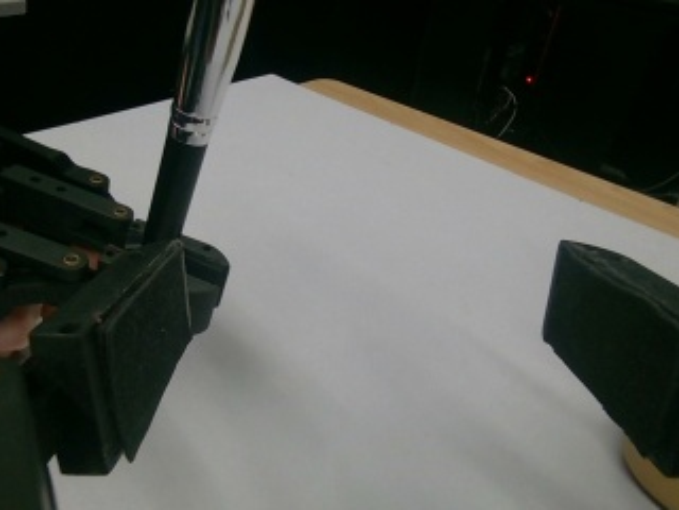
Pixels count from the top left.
Could you estimate how much farther point (561, 188) is from the camera than point (130, 192)? (Unit: centimetres) -> 8.0 centimetres.
What's the z-distance of point (639, 419) from the camera? (Unit: centimetres) -> 7.5 centimetres.
point (436, 156) further from lens than point (618, 334)
True or false? -> True.
If I'm looking through this camera, how far away is point (245, 88)? (Unit: centimetres) -> 54.1 centimetres.
How far is point (593, 438) away from point (618, 334)? (Unit: centimetres) -> 16.1 centimetres.
